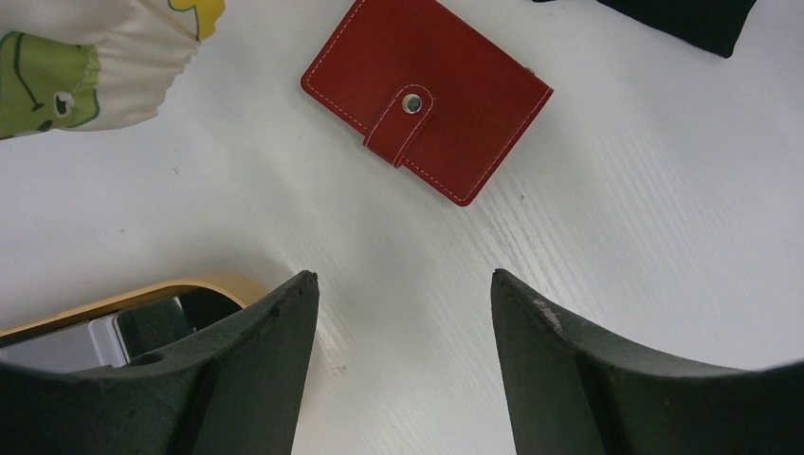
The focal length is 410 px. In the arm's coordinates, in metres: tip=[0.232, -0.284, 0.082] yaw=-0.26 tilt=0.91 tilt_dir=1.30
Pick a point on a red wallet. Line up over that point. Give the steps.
Red wallet: at (442, 101)
Where the gripper would land: (403, 266)
Error right in the picture ≈ 0.020 m
Error up in the picture ≈ 0.082 m
Picture right, in the arm's axes = (cos(yaw), sin(yaw)) = (cos(-0.26), sin(-0.26)) = (0.966, -0.257)
Picture up, in the arm's axes = (-sin(yaw), cos(yaw)) = (0.257, 0.966)
Move = error right × picture right + error up × picture up = 0.020 × (0.966, -0.257) + 0.082 × (0.257, 0.966) = (0.040, 0.074) m
Target = tip + move = (0.232, -0.284) + (0.040, 0.074) = (0.272, -0.210) m
Distance to move = √(0.040² + 0.074²) = 0.084 m
Lined up already (within 0.02 m)? 0.084 ≥ 0.02, so no
